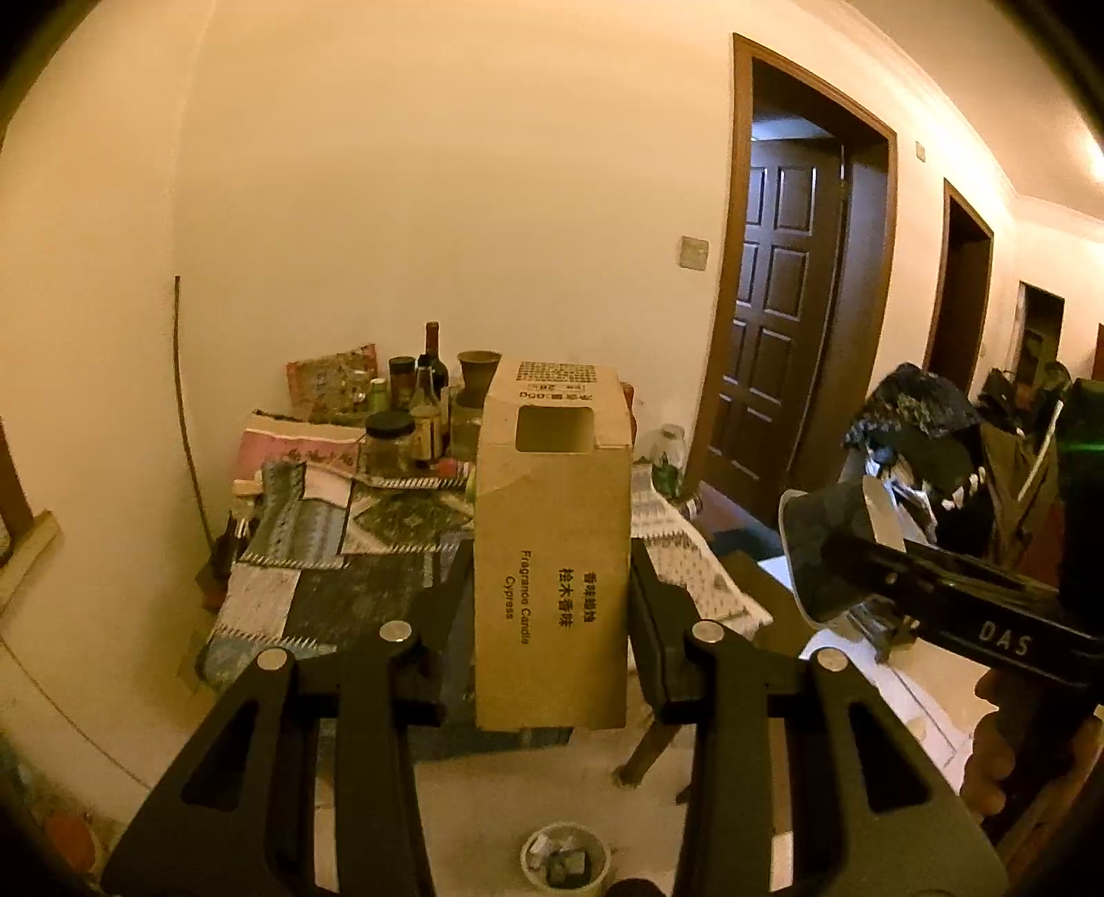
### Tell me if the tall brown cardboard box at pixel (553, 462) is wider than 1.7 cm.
Yes.

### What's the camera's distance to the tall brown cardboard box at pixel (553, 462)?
10.0 cm.

